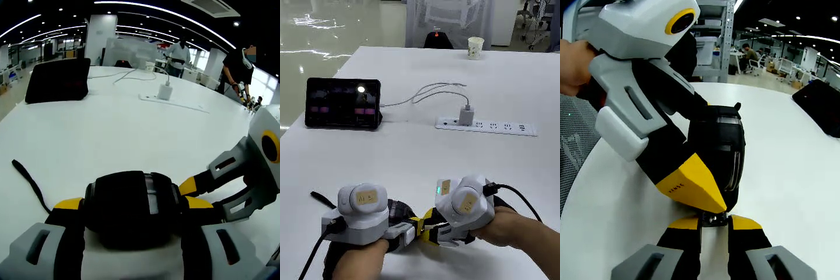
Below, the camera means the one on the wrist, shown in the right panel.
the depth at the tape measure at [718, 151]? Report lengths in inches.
3.4 in
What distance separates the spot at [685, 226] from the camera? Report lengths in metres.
0.080 m
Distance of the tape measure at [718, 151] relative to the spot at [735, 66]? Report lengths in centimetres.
410.0 cm
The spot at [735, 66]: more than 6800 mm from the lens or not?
Nope
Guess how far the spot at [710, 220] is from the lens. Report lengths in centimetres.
10.8 cm
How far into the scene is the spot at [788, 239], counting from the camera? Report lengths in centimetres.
9.0 cm
